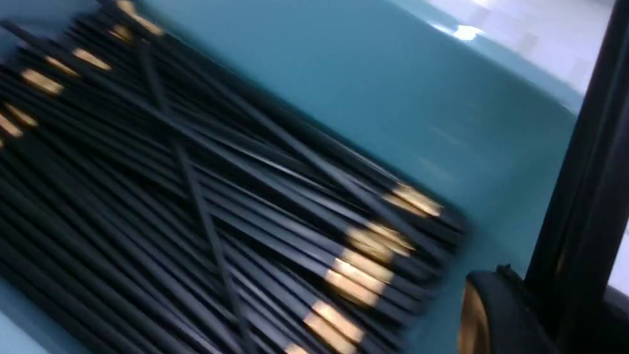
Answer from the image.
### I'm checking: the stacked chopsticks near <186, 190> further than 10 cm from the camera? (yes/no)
Yes.

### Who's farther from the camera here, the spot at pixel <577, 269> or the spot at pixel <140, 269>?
The spot at pixel <140, 269> is more distant.

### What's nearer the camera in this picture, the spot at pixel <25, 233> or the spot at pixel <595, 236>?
The spot at pixel <595, 236> sits closer.

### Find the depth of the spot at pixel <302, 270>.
Close to 26.5 cm.

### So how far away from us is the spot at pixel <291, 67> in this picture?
Close to 31.9 cm.

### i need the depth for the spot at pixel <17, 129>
Maybe 28.6 cm.

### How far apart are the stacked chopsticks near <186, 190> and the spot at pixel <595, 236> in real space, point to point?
Looks like 21.4 cm.

